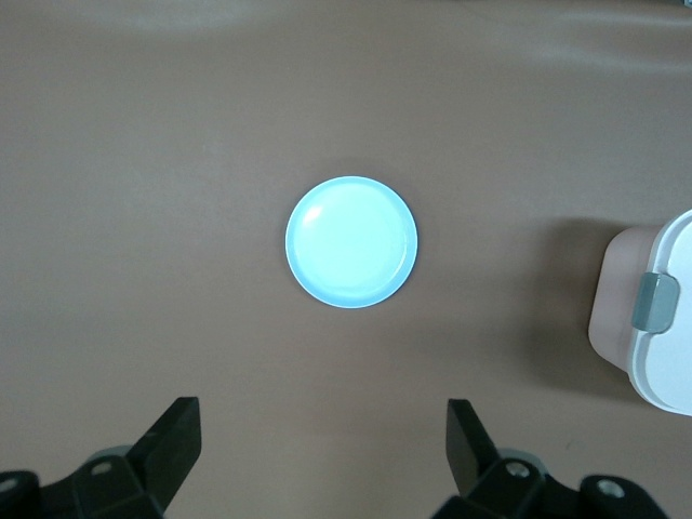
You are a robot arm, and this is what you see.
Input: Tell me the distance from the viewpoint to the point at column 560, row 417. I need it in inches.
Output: 24.7 in
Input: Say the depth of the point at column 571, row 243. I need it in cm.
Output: 60.7 cm
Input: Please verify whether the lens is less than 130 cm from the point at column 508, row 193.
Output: Yes
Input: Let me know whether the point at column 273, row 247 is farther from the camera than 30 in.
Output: No
